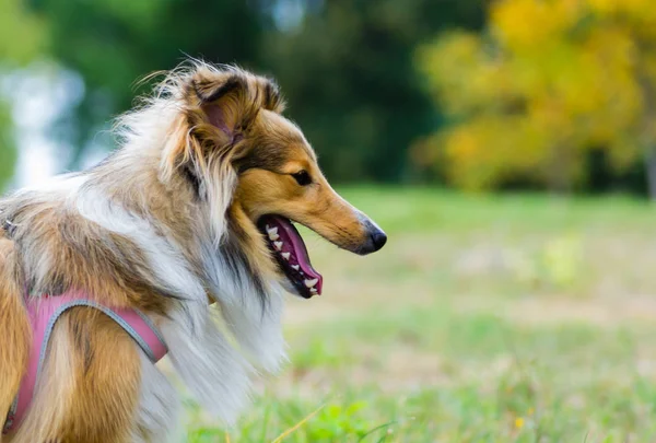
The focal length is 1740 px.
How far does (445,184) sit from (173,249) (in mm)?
56453

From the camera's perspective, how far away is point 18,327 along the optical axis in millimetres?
5566

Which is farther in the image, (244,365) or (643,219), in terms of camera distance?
(643,219)

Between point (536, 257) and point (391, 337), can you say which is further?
point (536, 257)

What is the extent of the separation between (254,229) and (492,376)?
5035mm

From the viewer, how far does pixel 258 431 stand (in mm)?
8453

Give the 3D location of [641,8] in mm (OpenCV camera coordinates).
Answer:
(7715, -5251, 42812)

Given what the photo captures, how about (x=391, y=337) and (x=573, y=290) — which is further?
(x=573, y=290)

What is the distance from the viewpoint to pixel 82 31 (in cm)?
6581

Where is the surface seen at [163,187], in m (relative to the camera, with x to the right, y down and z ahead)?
(-0.58, -0.12, 6.17)

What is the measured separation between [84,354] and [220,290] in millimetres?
903

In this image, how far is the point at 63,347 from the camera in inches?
218

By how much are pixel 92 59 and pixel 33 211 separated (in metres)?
59.1

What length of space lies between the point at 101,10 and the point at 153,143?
6004cm

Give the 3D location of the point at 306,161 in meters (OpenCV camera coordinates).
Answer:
(-0.08, -0.23, 6.69)

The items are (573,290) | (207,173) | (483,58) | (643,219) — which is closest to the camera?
(207,173)

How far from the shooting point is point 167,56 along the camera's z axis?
68.7 meters

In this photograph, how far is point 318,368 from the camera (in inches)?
512

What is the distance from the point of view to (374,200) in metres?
32.7

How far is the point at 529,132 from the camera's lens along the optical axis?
52.2 metres

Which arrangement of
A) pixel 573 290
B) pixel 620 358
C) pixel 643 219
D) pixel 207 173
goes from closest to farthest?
pixel 207 173
pixel 620 358
pixel 573 290
pixel 643 219

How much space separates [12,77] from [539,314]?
43183mm

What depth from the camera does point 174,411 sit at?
237 inches
